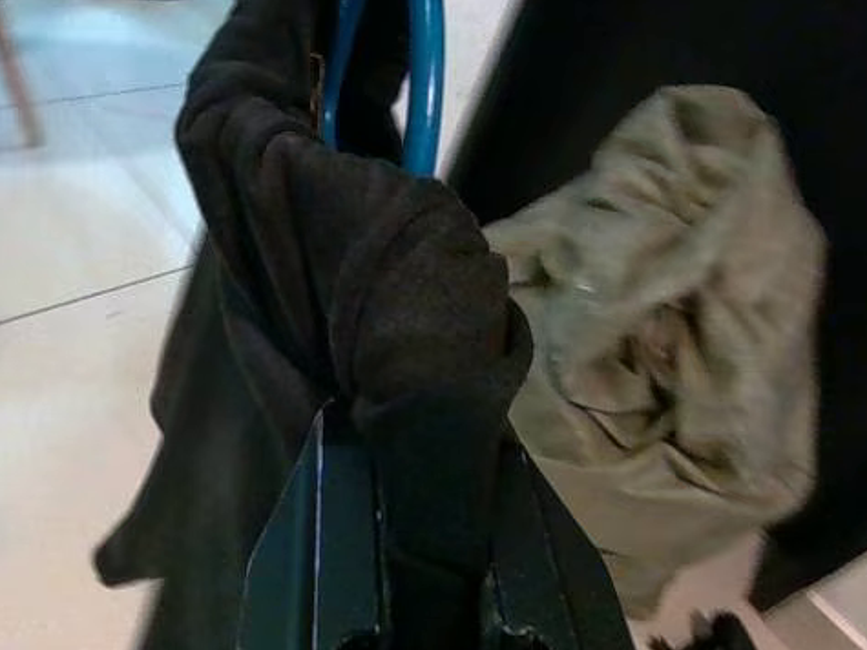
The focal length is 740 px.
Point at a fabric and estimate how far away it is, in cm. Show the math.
Location: (665, 276)
Edge pixels: (582, 177), (788, 511)
Apparent size = sqrt((788 - 582)^2 + (511 - 177)^2) = 392 px
True size: about 42.6 cm
Depth = focal length * true size / apparent size = 740 * 42.6 / 392 = 80.4 cm
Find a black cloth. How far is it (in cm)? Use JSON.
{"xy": [349, 285], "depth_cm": 8.5}
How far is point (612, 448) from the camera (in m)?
0.82
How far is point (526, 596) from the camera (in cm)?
6.7
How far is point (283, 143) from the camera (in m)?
0.11
